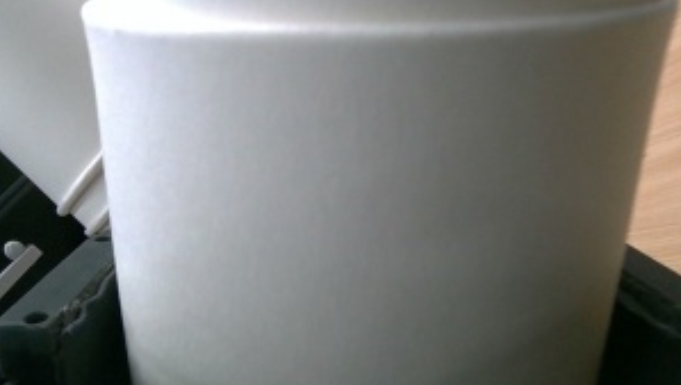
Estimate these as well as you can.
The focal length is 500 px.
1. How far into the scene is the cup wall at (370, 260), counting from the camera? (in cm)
5.0
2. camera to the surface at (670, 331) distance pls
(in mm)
69
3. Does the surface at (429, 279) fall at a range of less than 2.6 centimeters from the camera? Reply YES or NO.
NO
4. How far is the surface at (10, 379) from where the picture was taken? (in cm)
6.0
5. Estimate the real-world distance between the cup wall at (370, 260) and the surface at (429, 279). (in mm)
7
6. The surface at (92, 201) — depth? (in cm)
19.2
